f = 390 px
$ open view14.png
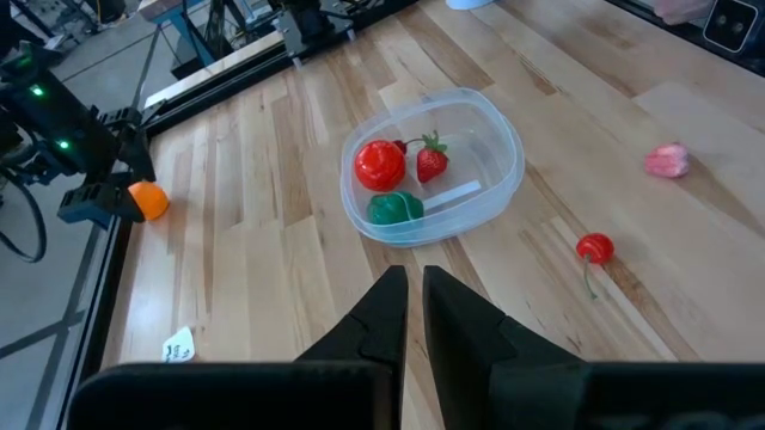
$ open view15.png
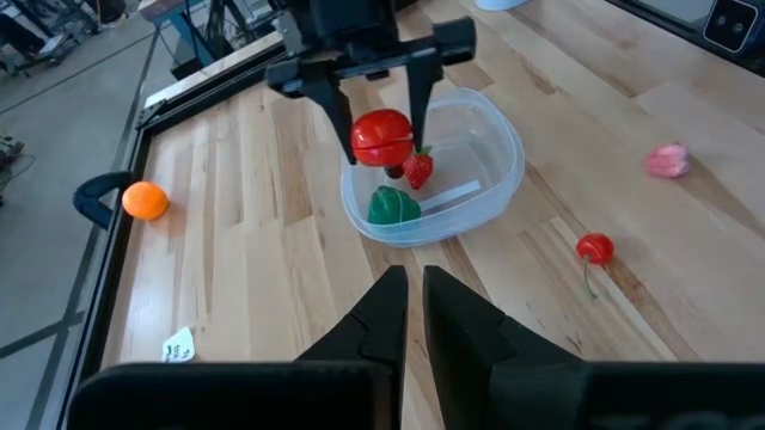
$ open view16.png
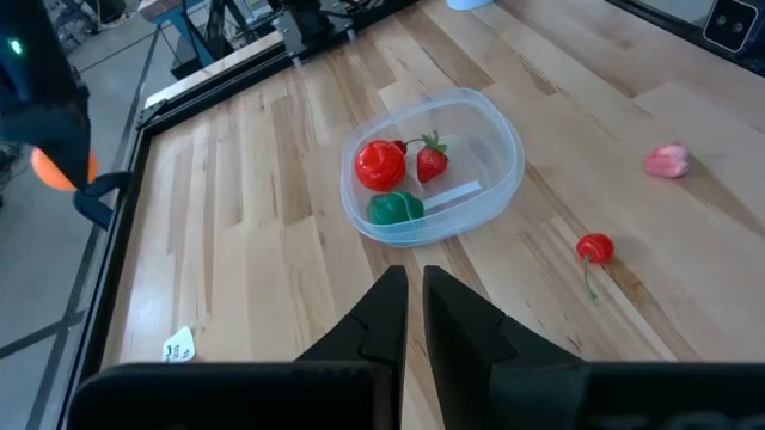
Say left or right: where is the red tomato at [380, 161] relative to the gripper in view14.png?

Left.

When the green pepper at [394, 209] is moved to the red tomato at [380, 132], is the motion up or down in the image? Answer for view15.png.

Up.

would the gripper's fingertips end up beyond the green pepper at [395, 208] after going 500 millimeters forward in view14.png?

Yep.

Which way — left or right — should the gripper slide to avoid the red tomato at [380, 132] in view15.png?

Right.

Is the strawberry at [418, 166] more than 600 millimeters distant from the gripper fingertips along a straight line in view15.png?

Nope.

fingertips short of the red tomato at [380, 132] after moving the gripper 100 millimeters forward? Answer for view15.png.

Yep.

